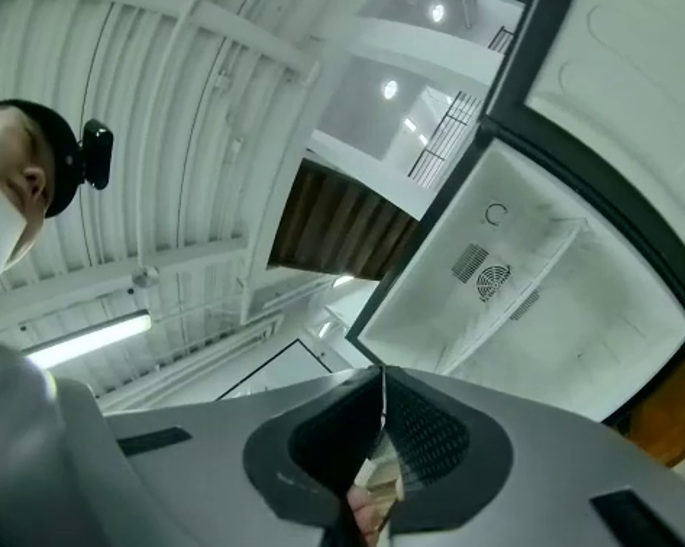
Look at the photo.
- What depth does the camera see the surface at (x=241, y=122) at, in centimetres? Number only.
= 143
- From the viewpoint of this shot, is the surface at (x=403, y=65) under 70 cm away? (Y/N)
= N
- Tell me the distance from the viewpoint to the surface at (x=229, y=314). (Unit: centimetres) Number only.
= 282
